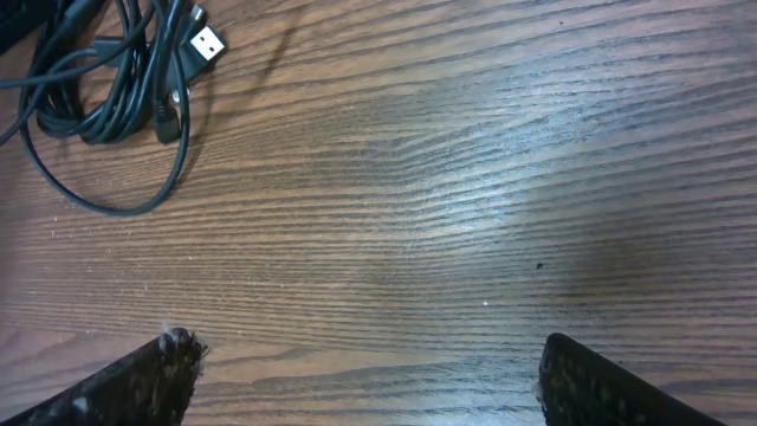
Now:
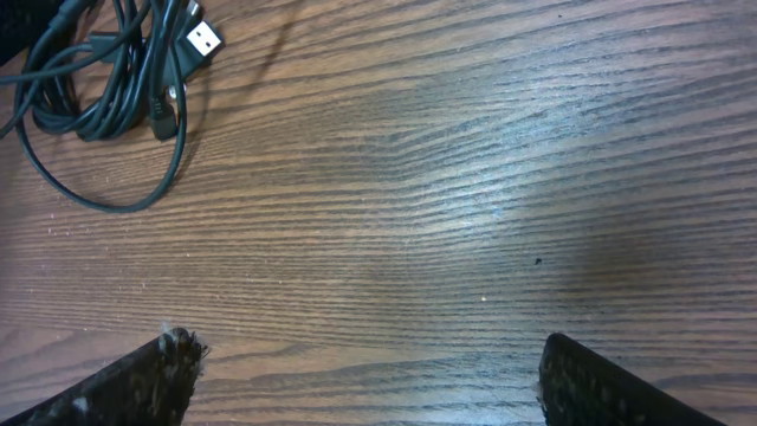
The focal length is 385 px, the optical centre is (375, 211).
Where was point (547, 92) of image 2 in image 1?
[548, 98]
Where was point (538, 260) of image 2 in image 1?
[540, 265]
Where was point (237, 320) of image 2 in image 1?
[239, 323]
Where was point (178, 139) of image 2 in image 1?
[181, 142]
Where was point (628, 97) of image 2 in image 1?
[629, 104]
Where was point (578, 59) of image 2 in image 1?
[580, 66]
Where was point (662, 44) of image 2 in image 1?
[663, 51]
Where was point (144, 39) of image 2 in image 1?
[149, 44]
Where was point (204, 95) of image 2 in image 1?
[206, 99]
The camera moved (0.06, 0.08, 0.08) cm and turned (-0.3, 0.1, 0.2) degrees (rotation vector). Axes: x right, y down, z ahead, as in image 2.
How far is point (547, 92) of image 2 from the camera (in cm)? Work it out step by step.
Same point in image 1: (548, 98)
Lens distortion: small
Corrected for the turn = (548, 98) rotated by (0.3, -0.1, -0.2) degrees = (547, 95)
Disparity in y = 95 - 92 = 3 px, too small to triangulate
Estimated depth ≈ 13.6 cm
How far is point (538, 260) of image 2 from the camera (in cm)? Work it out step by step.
Same point in image 1: (540, 265)
Lens distortion: small
Corrected for the turn = (540, 265) rotated by (0.3, -0.1, -0.2) degrees = (539, 262)
Disparity in y = 262 - 260 = 2 px, too small to triangulate
Estimated depth ≈ 14.0 cm
